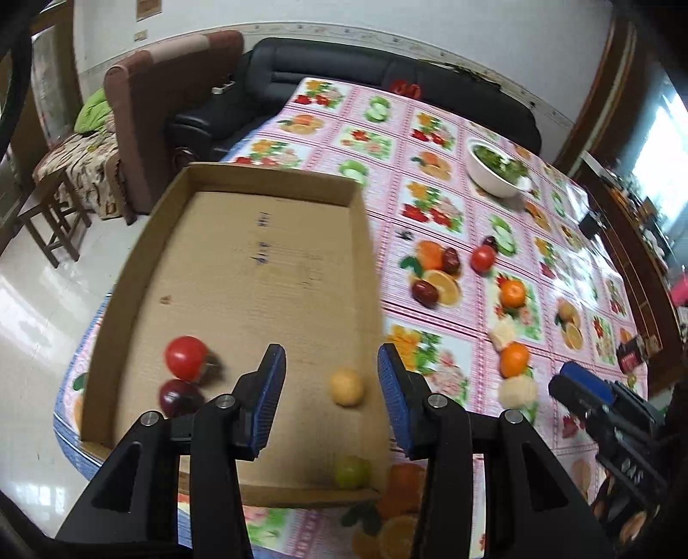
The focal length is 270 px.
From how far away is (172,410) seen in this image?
0.443 feet

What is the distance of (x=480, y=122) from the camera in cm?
113.1

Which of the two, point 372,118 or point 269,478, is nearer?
point 269,478

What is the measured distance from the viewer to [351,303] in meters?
0.231

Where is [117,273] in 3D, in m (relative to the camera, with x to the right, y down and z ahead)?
(-1.104, -0.043, 1.041)

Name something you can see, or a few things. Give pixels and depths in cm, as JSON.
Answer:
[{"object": "cardboard tray", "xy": [241, 267], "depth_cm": 23.1}]

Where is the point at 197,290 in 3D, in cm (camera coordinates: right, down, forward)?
(-11.6, 0.8, 20.9)

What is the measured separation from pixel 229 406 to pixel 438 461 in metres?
0.062

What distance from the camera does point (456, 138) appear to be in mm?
453

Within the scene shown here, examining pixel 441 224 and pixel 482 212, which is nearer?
pixel 441 224

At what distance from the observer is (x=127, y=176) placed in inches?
39.41

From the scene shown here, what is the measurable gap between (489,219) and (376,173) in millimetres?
193

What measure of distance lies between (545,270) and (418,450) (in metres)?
0.407

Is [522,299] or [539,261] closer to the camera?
[522,299]

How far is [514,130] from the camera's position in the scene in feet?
3.597

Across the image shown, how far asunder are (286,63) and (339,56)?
30.0cm

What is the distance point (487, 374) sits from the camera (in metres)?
0.213

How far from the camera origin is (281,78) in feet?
3.755
